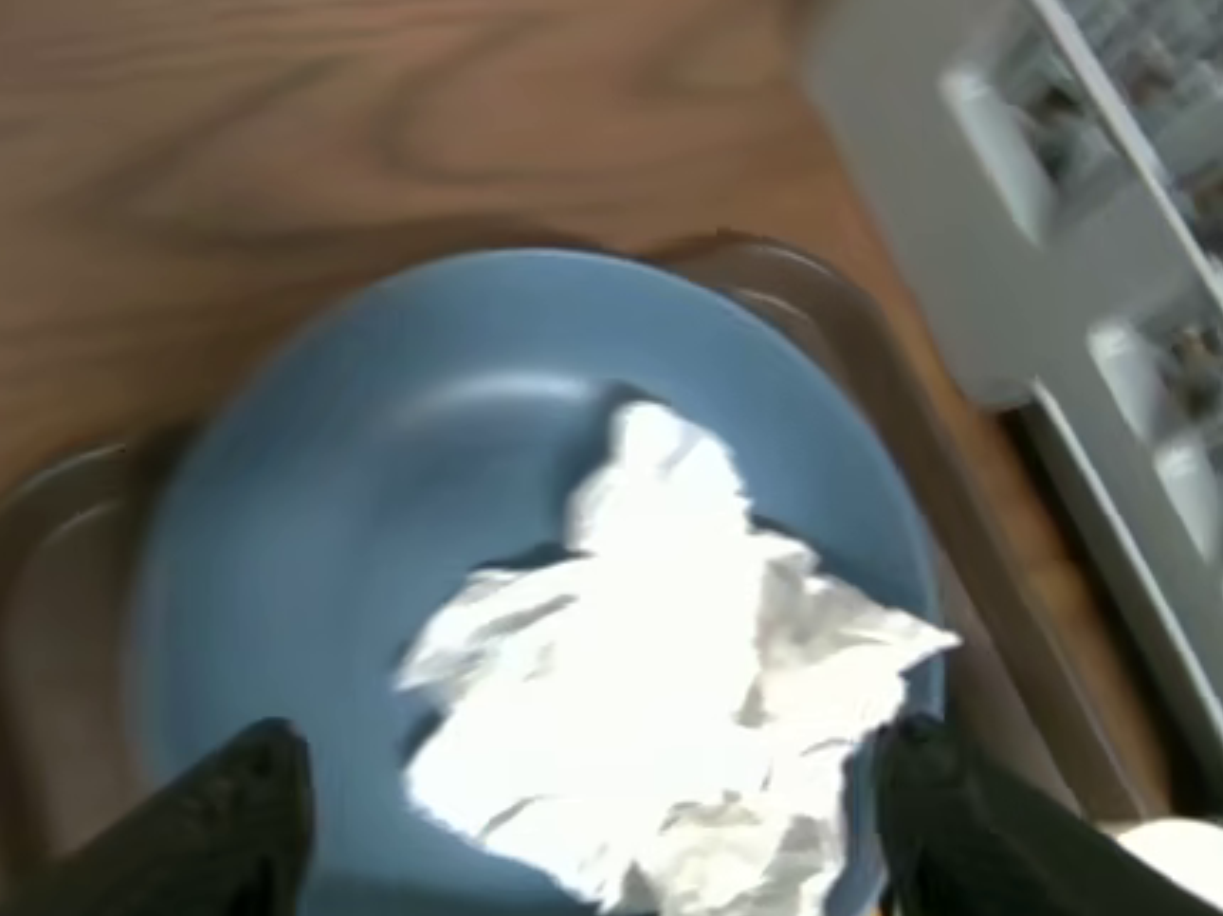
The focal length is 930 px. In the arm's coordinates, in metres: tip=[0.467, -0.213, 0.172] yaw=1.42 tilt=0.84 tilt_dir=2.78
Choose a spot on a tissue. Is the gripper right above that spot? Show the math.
Tissue: at (649, 667)
Spot straight below the gripper: (444, 772)
Offset right in the picture ≈ 0.051 m
Offset up in the picture ≈ 0.028 m
Picture right, in the arm's axes = (cos(yaw), sin(yaw)) = (cos(1.42), sin(1.42)) = (0.150, 0.989)
Picture up, in the arm's axes = (-sin(yaw), cos(yaw)) = (-0.989, 0.150)
Move = offset right · picture right + offset up · picture up = 0.051 · (0.150, 0.989) + 0.028 · (-0.989, 0.150) = (-0.020, 0.055) m
Goal = tip + move = (0.467, -0.213) + (-0.020, 0.055) = (0.447, -0.158) m
Length of the move = √((-0.020)² + 0.055²) = 0.059 m
Lined up (within 0.02 m)? 0.059 ≥ 0.02, so no
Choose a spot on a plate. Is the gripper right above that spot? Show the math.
Plate: at (382, 465)
Spot straight below the gripper: (444, 772)
Offset right in the picture ≈ -0.023 m
Offset up in the picture ≈ 0.084 m
Picture right, in the arm's axes = (cos(yaw), sin(yaw)) = (cos(1.42), sin(1.42)) = (0.150, 0.989)
Picture up, in the arm's axes = (-sin(yaw), cos(yaw)) = (-0.989, 0.150)
Move = offset right · picture right + offset up · picture up = -0.023 · (0.150, 0.989) + 0.084 · (-0.989, 0.150) = (-0.087, -0.010) m
Goal = tip + move = (0.467, -0.213) + (-0.087, -0.010) = (0.380, -0.223) m
Length of the move = √((-0.087)² + (-0.010)²) = 0.088 m
Lined up (within 0.02 m)? 0.088 ≥ 0.02, so no
